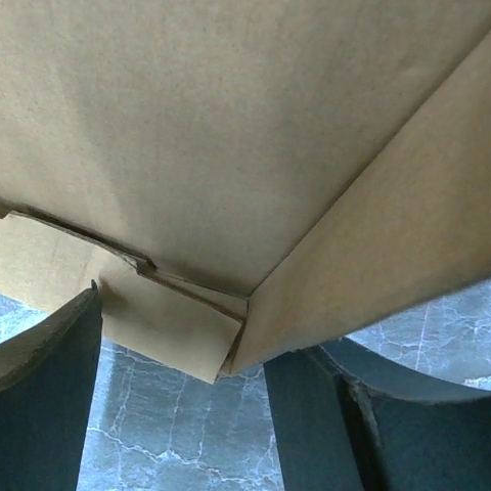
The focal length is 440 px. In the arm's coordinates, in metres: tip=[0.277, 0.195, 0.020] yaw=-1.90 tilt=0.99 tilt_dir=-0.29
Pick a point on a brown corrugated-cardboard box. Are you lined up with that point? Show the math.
Brown corrugated-cardboard box: at (313, 158)
Going straight down, the gripper lands at: (178, 296)
Offset right in the image: about 0.029 m
Offset up in the image: about 0.026 m
Image right, in the arm's axes = (cos(yaw), sin(yaw)) = (cos(-1.90), sin(-1.90)) = (-0.323, -0.946)
Image up, in the arm's axes = (-sin(yaw), cos(yaw)) = (0.946, -0.323)
Move = offset right * image right + offset up * image up = 0.029 * (-0.323, -0.946) + 0.026 * (0.946, -0.323) = (0.015, -0.036) m
New position = tip + move = (0.277, 0.195) + (0.015, -0.036) = (0.292, 0.159) m
Length of the move = sqrt(0.015^2 + (-0.036)^2) = 0.039 m
Lined up (within 0.02 m)? 0.039 >= 0.02, so no
